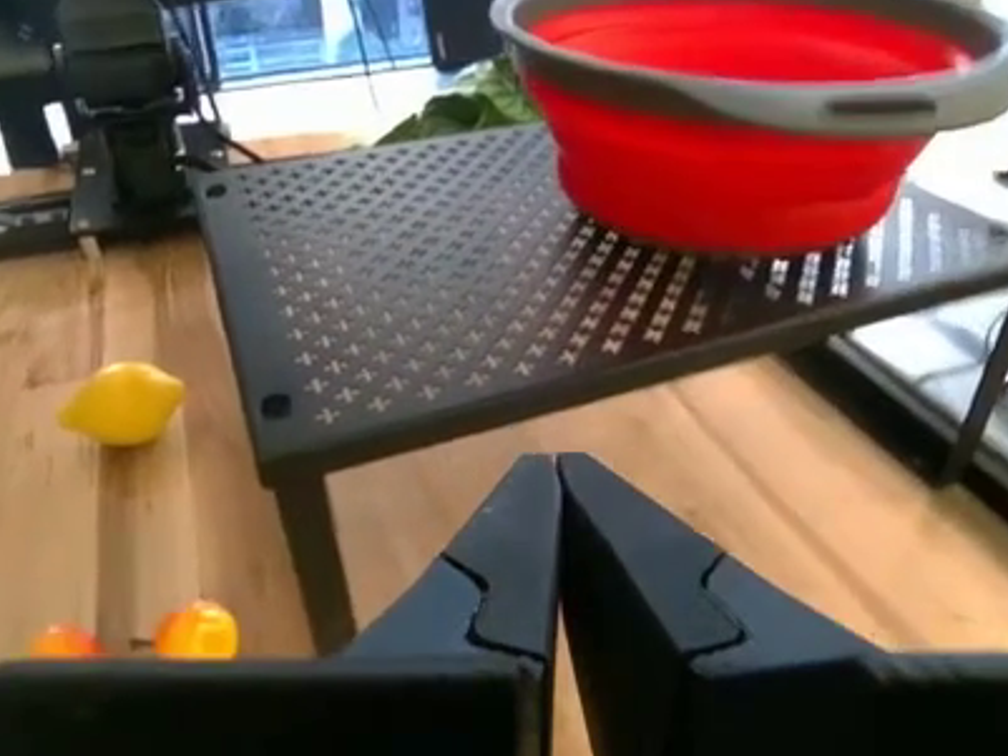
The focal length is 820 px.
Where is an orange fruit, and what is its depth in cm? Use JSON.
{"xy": [197, 634], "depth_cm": 31.4}
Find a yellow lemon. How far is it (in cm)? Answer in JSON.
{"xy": [124, 403], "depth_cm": 42.2}
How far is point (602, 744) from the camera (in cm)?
8.1
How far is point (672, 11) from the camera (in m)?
0.40
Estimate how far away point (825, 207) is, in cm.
28.7
